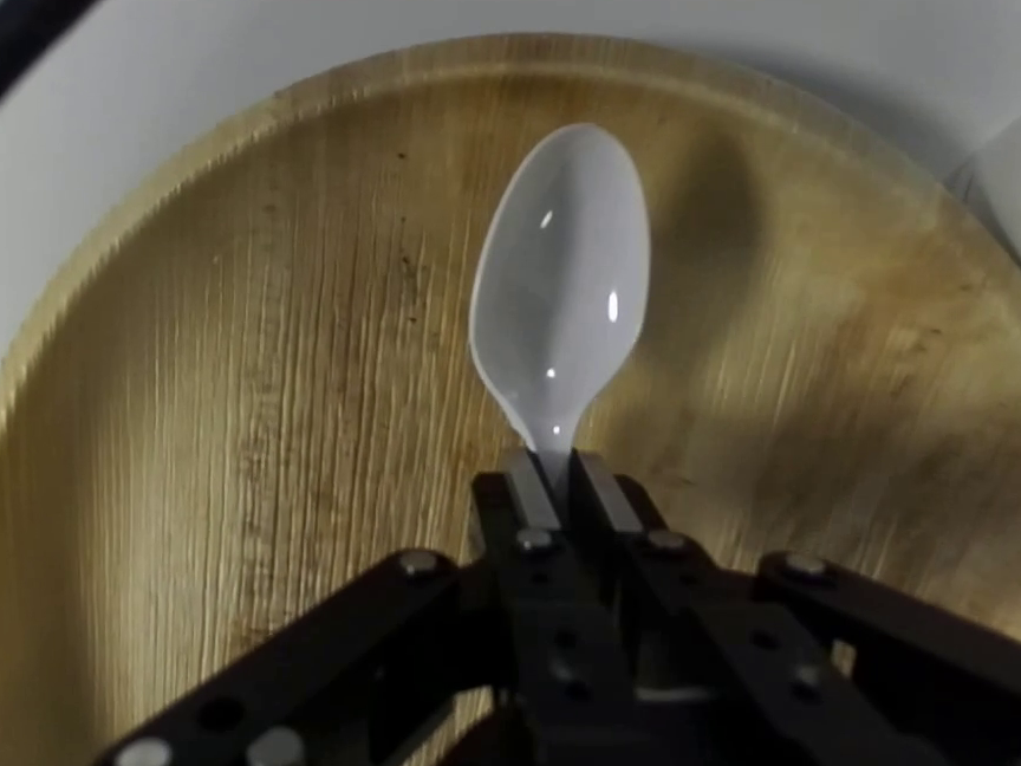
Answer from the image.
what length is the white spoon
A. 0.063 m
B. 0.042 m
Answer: A
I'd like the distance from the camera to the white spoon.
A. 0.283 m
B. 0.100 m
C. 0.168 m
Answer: C
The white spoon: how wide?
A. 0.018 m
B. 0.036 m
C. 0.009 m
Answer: B
